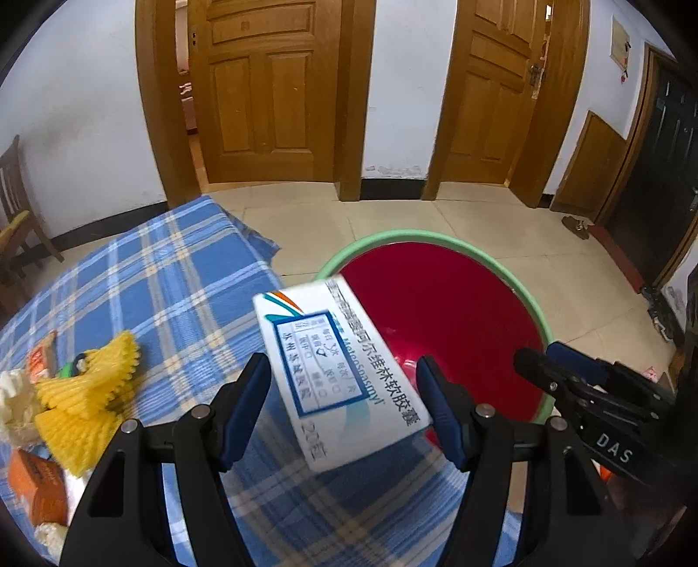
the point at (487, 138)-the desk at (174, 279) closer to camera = the desk at (174, 279)
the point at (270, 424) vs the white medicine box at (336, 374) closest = the white medicine box at (336, 374)
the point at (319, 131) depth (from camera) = 120.5 cm
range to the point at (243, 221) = 118.0 cm
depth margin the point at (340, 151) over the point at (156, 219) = 91.6 cm
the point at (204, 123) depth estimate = 112.3 cm
